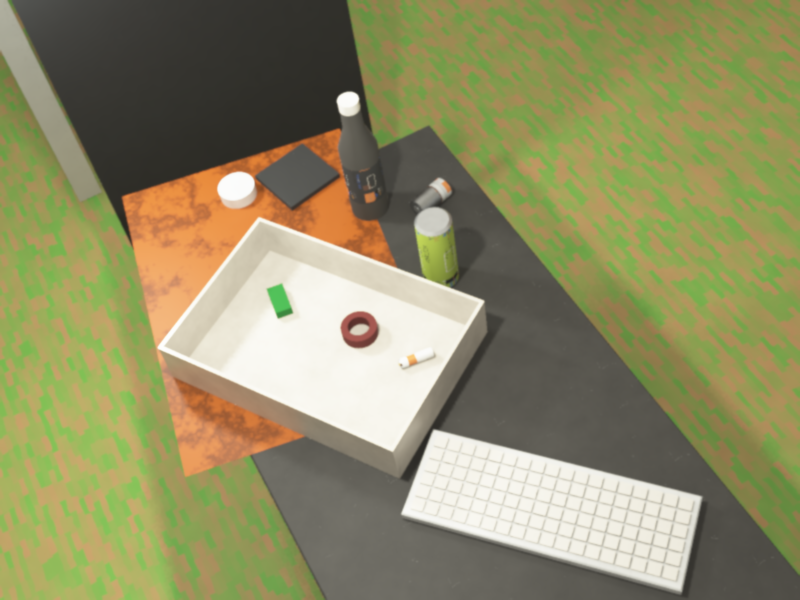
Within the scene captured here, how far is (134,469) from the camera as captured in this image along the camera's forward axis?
231.9 cm

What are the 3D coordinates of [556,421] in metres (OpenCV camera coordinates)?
(0.211, 0.164, 1.511)

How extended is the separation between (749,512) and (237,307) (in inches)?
41.99

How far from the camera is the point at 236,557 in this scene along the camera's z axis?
2175 mm

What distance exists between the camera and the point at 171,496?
2.271 meters

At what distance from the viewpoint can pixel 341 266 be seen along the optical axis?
5.474 ft

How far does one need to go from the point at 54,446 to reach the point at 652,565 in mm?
1453

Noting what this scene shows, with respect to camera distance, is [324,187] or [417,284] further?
[324,187]

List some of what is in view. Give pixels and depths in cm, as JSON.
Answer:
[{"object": "keyboard", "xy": [555, 510], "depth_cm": 141.6}, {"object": "can", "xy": [437, 246], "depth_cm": 157.7}]

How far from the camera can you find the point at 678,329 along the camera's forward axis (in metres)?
2.365

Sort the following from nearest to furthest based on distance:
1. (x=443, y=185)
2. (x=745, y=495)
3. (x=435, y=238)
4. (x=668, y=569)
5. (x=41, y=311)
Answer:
(x=668, y=569), (x=435, y=238), (x=443, y=185), (x=745, y=495), (x=41, y=311)

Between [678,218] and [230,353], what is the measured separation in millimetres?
1287

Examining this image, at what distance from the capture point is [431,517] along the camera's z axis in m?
1.434

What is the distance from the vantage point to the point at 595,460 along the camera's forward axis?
1469 millimetres

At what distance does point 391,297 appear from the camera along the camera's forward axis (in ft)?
5.456

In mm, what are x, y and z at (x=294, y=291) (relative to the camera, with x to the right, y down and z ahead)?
(-159, -13, 1691)

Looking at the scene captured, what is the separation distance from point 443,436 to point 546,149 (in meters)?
1.363
